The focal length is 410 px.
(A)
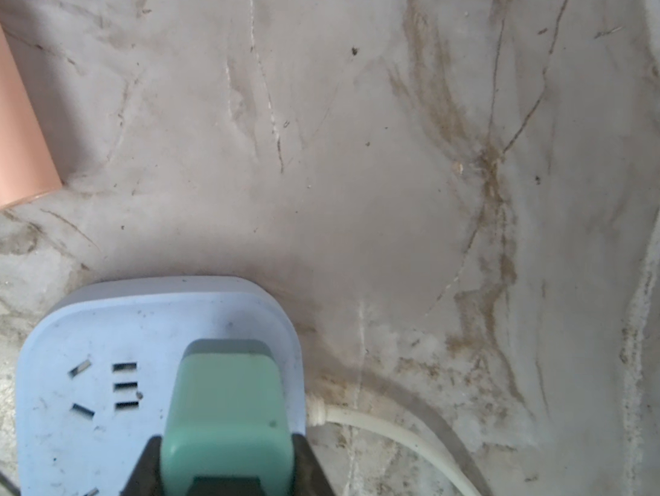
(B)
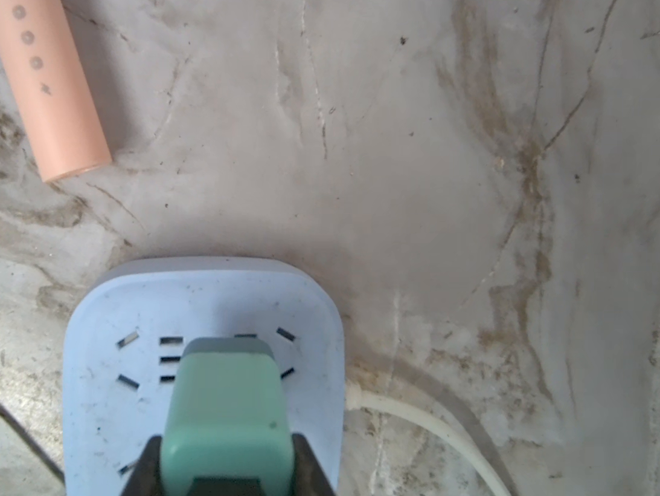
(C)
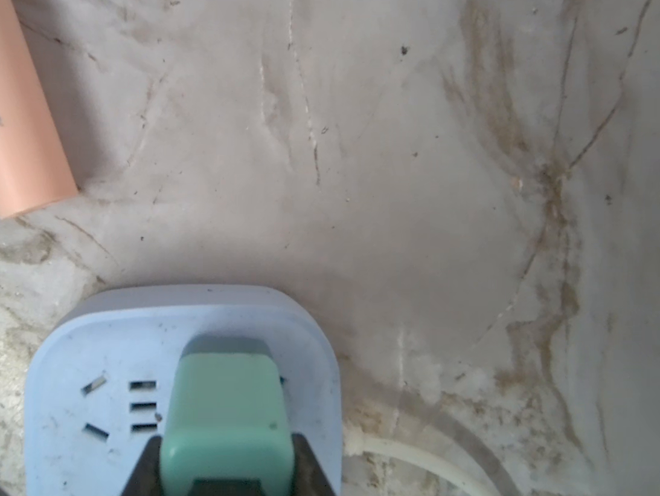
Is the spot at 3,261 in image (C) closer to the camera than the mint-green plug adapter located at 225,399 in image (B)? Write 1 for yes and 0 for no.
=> 0
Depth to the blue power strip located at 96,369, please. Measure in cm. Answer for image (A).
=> 11.9
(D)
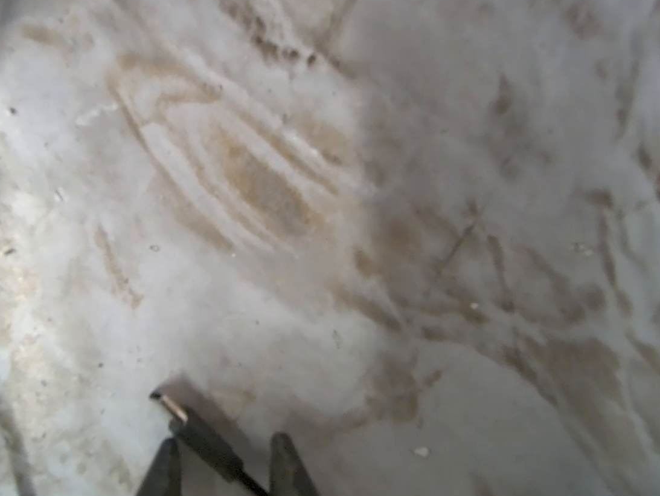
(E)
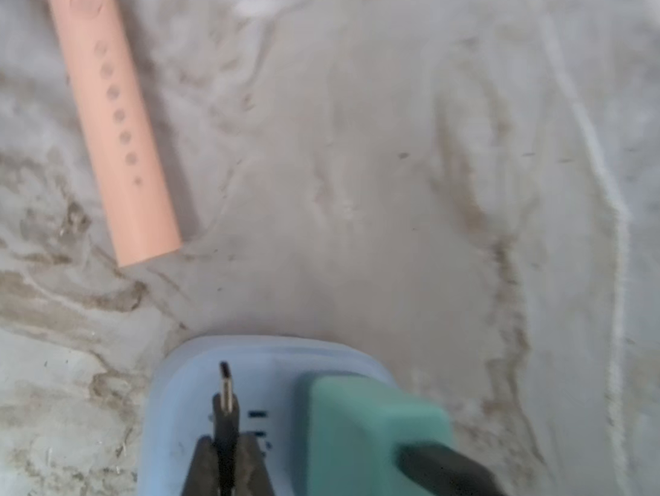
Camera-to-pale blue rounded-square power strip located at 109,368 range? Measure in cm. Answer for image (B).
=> 12.1
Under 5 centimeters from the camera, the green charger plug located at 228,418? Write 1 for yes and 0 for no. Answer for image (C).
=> 0
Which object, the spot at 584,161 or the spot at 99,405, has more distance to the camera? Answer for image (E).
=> spot at 584,161
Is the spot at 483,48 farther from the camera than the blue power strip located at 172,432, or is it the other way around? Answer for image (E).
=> spot at 483,48
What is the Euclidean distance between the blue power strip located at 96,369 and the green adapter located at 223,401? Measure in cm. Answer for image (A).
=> 6.3
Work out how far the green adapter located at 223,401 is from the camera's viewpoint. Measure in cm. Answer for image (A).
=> 8.5
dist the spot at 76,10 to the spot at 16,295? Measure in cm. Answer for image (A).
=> 10.2
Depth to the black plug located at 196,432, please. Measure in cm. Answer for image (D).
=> 9.1
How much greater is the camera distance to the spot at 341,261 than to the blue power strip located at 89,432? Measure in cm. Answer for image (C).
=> 4.9
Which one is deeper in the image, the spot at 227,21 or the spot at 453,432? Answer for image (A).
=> spot at 453,432
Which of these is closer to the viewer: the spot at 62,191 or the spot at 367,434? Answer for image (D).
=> spot at 62,191
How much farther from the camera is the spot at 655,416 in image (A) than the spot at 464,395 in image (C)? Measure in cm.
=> 6.4
